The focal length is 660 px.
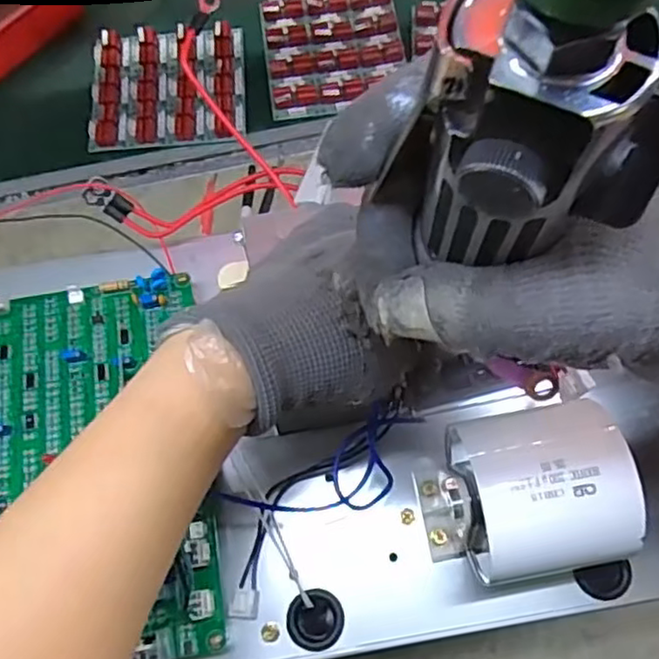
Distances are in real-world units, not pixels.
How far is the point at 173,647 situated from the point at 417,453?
0.162 m

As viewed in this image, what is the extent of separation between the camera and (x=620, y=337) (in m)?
0.173

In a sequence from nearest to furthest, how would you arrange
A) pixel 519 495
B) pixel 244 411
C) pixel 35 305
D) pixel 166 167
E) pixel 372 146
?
pixel 372 146 → pixel 244 411 → pixel 519 495 → pixel 35 305 → pixel 166 167

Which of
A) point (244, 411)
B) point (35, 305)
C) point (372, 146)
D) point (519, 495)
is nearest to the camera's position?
point (372, 146)

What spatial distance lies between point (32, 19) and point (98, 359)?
2.056 feet

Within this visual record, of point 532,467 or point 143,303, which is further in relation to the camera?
point 143,303

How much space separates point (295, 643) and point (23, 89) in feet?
2.439

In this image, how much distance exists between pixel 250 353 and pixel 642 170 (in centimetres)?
14.0

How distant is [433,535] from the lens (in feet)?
1.178

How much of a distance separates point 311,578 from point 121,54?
0.687m

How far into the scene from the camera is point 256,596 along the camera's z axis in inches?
13.93

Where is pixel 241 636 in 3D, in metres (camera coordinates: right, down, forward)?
(-0.047, 0.162, 0.345)

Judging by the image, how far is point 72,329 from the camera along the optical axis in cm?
38.9

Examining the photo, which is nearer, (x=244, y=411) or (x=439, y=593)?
(x=244, y=411)

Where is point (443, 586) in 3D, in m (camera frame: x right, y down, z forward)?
(0.062, 0.139, 0.356)

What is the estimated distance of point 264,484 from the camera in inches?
14.93

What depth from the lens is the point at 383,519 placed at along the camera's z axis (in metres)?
0.365

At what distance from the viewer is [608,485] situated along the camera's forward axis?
0.961 ft

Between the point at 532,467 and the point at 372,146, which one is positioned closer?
the point at 372,146

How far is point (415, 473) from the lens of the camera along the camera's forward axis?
14.63 inches

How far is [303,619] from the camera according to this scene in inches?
13.75

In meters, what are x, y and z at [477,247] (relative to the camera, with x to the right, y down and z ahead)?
(0.038, -0.021, 0.169)
